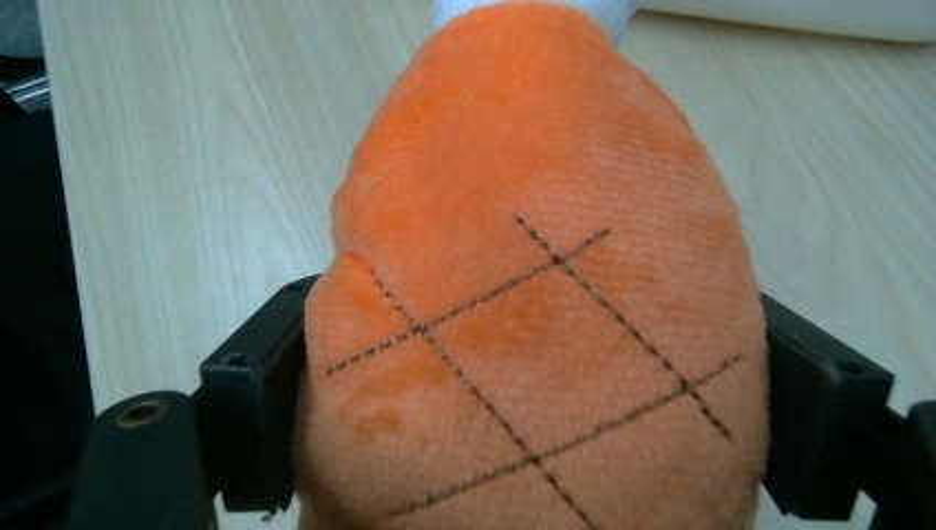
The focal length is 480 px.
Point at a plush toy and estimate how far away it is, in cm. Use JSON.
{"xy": [535, 391], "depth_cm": 5.5}
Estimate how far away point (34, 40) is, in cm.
106.1
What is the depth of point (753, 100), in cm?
18.0
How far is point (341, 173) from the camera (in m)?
0.182
